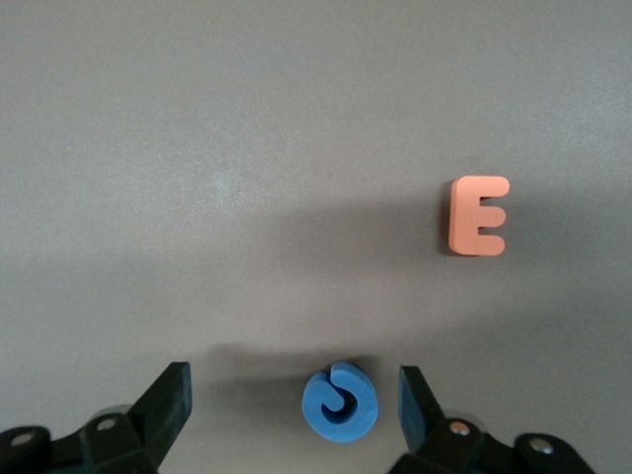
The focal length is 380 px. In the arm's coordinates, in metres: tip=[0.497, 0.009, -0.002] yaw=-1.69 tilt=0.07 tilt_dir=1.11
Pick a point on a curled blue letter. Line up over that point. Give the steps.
Curled blue letter: at (339, 397)
Where the gripper would land: (296, 379)
Offset right in the image ≈ 0.019 m
Offset up in the image ≈ -0.005 m
Image right, in the arm's axes = (cos(yaw), sin(yaw)) = (cos(-1.69), sin(-1.69)) = (-0.119, -0.993)
Image up, in the arm's axes = (-sin(yaw), cos(yaw)) = (0.993, -0.119)
Move = offset right × image right + offset up × image up = 0.019 × (-0.119, -0.993) + (-0.005) × (0.993, -0.119) = (-0.007, -0.018) m
Target = tip + move = (0.497, 0.009) + (-0.007, -0.018) = (0.490, -0.009) m
Distance to move = √((-0.007)² + (-0.018)²) = 0.019 m
Lined up before moving (within 0.02 m)? 0.019 < 0.02, so yes
